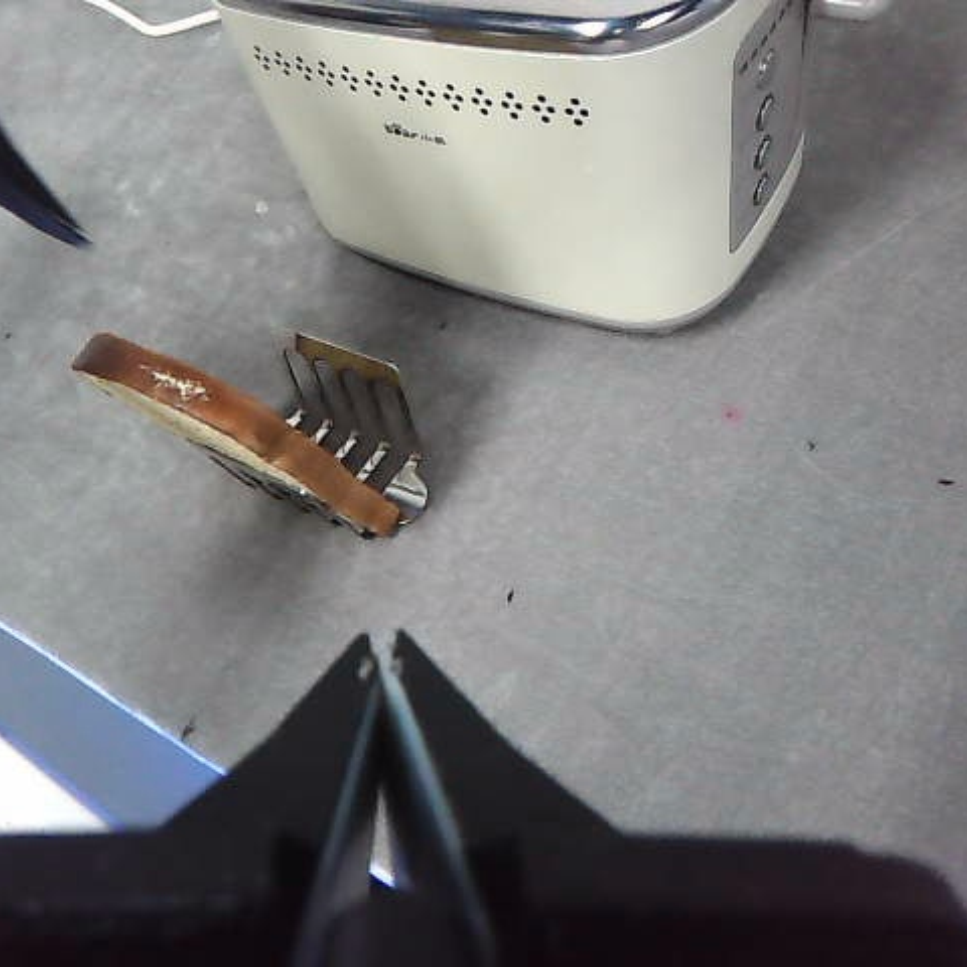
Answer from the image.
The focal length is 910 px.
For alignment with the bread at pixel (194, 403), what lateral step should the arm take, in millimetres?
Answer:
left by 65 millimetres
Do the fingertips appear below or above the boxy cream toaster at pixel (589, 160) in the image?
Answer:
below
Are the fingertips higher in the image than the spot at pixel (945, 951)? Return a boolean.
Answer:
true
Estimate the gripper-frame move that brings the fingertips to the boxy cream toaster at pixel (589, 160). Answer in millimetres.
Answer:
right by 80 millimetres, up by 60 millimetres, forward by 273 millimetres
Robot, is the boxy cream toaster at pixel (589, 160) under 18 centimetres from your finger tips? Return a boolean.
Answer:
false
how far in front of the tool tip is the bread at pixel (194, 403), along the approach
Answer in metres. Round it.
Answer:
0.19 metres
